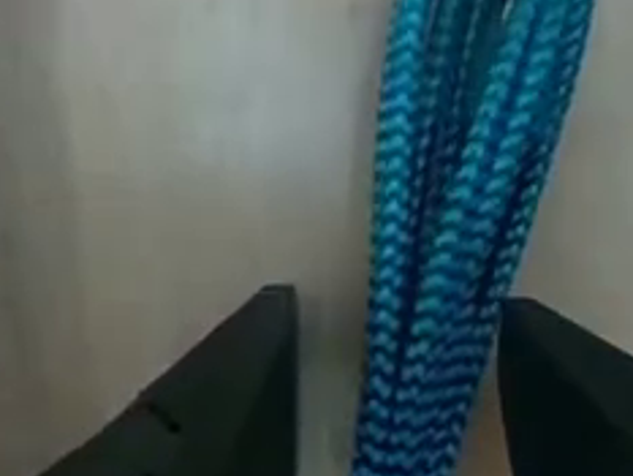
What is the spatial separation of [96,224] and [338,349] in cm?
3.3

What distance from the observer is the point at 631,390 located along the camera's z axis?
7.9 cm

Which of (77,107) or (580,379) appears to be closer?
(580,379)

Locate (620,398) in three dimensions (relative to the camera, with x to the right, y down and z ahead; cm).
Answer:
(2.7, 1.4, 7.7)

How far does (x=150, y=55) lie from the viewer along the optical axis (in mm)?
108

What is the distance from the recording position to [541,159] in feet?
0.342

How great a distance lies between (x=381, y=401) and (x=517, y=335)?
0.056ft

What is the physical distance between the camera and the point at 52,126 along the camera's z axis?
10.6cm

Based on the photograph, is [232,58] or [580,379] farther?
[232,58]

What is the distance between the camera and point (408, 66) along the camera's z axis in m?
0.102

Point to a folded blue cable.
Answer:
[471, 199]

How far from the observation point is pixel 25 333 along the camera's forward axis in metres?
0.106

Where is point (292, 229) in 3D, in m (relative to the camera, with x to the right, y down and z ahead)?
(-0.003, -0.001, 0.110)

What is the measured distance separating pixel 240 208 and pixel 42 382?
0.031m

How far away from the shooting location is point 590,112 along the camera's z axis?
11.6 cm

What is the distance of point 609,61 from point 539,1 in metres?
0.019

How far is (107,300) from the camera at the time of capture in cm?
10.7
